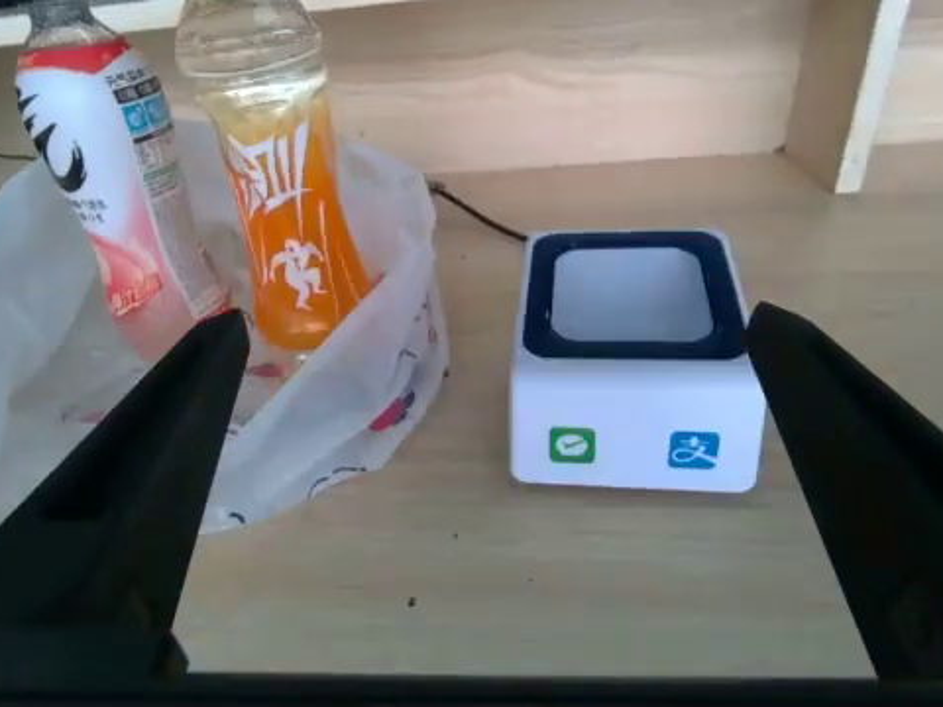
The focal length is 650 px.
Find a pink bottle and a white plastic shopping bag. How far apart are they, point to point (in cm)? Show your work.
Pink bottle: at (105, 177), depth ≈ 32.9 cm
White plastic shopping bag: at (6, 433), depth ≈ 32.0 cm
Gap in the image plane ≈ 13.7 cm
Depth gap = 32.9 - 32.0 = 0.9 cm
Total distance = sqrt(gap in the image plane^2 + depth gap^2) = sqrt(13.7^2 + 0.9^2) = 13.7 cm
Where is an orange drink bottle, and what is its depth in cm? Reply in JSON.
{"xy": [272, 187], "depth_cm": 31.7}
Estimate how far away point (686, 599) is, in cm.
24.5
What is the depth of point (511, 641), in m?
0.238
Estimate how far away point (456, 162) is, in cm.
63.7
